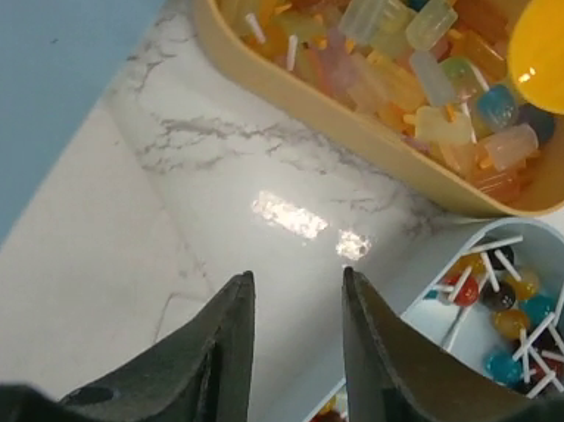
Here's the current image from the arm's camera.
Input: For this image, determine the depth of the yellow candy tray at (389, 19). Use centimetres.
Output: 25.6
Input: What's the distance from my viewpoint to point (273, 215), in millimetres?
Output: 255
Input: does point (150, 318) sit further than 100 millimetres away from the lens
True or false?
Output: true
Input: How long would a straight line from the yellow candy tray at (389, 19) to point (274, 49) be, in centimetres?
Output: 5.7
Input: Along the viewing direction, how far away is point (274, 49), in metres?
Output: 0.238
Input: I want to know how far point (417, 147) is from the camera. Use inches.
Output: 10.2
